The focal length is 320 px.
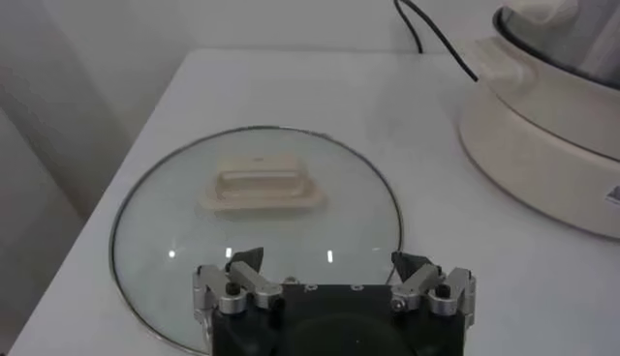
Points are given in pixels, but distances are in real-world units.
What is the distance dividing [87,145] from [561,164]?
2.937ft

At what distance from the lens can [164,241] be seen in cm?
29.7

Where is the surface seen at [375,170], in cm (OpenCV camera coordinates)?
(7.7, -1.1, 38.7)

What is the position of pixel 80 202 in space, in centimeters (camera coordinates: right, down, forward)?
(-64.0, 6.4, 87.5)

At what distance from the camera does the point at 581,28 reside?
0.268m

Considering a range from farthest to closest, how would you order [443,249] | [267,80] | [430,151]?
[267,80] → [430,151] → [443,249]

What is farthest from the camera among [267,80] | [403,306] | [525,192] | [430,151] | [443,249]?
[267,80]

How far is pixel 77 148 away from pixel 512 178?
34.81 inches

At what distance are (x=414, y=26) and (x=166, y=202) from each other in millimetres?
559

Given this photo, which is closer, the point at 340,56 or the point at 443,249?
the point at 443,249

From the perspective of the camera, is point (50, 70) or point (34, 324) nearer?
point (34, 324)

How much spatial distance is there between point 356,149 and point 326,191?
0.094 meters

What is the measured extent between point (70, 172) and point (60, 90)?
9.53 inches

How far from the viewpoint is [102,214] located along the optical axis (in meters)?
0.323

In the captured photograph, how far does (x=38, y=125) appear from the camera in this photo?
27.68 inches

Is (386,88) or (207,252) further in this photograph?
(386,88)

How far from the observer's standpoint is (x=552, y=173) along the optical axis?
0.322m

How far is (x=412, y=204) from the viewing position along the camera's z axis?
35.9 centimetres

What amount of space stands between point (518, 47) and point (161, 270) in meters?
0.394

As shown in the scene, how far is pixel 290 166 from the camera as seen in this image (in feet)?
0.986

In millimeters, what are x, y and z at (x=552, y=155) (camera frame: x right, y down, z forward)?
(241, -24, 315)

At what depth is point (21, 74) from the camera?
0.625m

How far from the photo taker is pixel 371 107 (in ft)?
1.631
